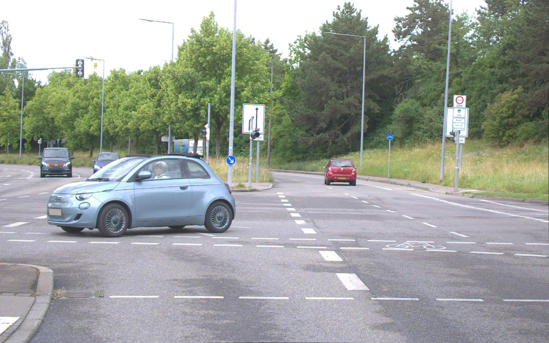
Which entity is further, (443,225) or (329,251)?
(443,225)

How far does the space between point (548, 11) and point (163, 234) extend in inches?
2222

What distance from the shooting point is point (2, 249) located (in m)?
15.0

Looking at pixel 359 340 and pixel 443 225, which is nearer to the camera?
pixel 359 340

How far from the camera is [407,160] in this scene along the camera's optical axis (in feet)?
253

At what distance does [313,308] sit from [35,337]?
2971 millimetres

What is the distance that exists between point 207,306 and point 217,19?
54.3m

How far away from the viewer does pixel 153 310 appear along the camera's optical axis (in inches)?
373

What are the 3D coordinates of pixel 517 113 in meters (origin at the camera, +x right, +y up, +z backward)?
(17.75, 3.91, -70.98)

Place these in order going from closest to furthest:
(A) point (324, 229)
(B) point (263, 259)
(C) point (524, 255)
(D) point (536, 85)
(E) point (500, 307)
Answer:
(E) point (500, 307) → (B) point (263, 259) → (C) point (524, 255) → (A) point (324, 229) → (D) point (536, 85)

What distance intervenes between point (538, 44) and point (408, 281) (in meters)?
61.5

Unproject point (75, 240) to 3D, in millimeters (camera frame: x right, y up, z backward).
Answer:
(-3419, -1250, -17023)

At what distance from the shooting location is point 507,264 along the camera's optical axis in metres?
13.8

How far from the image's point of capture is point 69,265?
42.7 ft

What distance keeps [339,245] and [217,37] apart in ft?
154

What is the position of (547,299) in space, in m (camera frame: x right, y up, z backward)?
(2.96, -1.41, -10.54)

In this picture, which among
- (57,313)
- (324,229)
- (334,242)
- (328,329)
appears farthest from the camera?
(324,229)

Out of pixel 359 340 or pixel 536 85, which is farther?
pixel 536 85

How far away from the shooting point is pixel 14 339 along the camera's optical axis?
7.76 metres

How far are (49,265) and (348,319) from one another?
17.2 ft

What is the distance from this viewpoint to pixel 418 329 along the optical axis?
871cm

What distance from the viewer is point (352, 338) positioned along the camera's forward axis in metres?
8.21

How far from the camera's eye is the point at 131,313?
9.42 metres
